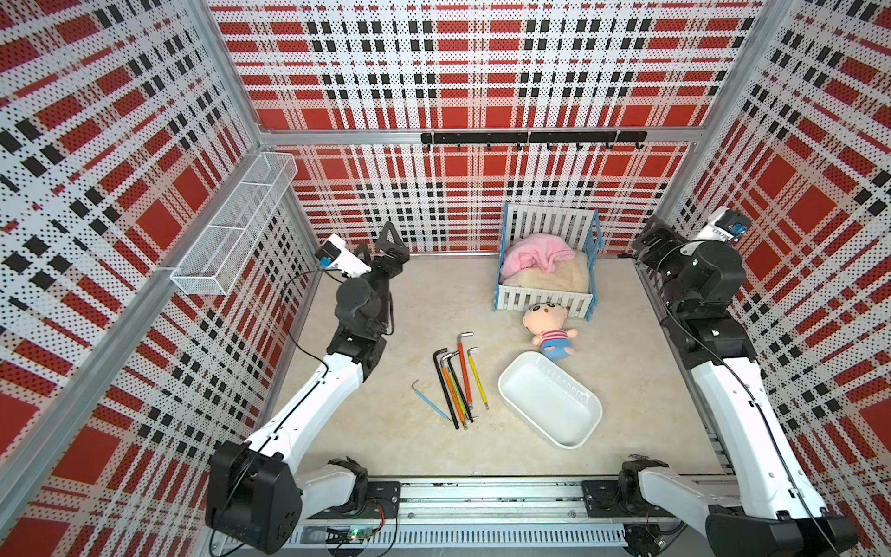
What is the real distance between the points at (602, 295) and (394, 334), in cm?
62.6
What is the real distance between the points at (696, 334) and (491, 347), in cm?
59.8
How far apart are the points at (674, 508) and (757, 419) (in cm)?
24.3
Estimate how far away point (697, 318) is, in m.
0.49
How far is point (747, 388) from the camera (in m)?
0.43
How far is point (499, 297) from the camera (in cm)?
104.0
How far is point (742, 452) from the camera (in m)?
0.41
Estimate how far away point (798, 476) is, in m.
0.38
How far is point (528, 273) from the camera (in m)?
1.03
